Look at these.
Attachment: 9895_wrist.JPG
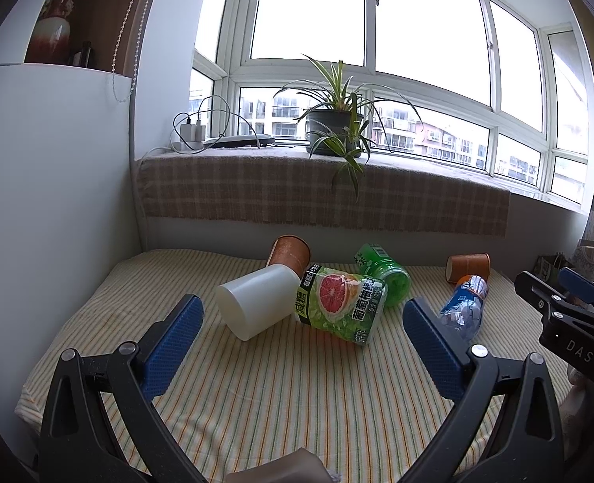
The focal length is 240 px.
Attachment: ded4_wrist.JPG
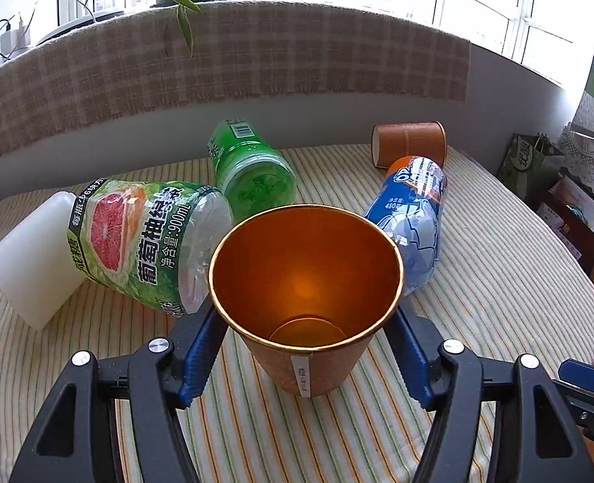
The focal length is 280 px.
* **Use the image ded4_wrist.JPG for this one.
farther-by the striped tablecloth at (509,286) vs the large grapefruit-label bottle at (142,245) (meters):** 0.080
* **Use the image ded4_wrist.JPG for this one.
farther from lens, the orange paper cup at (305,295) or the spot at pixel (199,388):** orange paper cup at (305,295)
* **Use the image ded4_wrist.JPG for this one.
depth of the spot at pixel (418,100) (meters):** 0.395
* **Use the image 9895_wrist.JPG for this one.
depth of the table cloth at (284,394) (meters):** 0.208
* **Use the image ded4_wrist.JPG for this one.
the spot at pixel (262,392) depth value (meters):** 0.149
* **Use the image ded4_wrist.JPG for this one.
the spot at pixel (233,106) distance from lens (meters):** 0.328
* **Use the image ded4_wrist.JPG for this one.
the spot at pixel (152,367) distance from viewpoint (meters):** 0.066
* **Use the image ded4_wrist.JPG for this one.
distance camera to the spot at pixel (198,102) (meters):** 0.308
